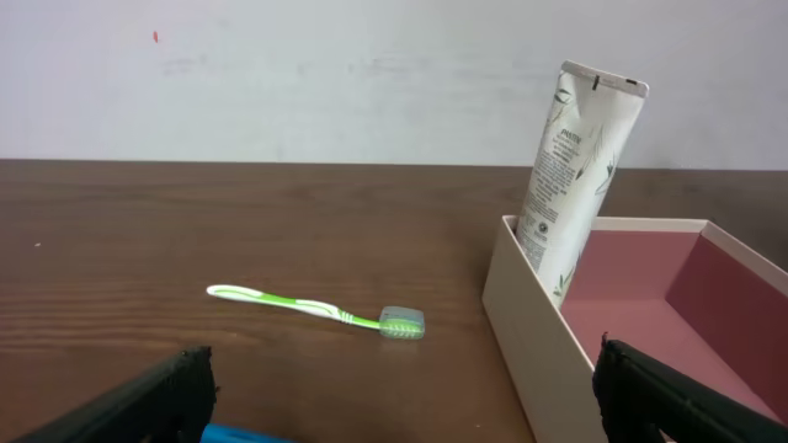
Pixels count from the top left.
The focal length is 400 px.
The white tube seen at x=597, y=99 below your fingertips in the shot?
No.
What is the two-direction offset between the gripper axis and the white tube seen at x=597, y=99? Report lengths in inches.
Right by 4.8 inches; up by 1.3 inches.
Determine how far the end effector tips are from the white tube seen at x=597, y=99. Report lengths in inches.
8.5 inches.
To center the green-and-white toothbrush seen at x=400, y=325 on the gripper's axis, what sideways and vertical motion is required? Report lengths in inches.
Right by 0.1 inches; down by 5.6 inches.
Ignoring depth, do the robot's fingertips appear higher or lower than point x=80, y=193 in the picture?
Lower.
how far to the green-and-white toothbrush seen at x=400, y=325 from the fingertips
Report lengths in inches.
9.0 inches.
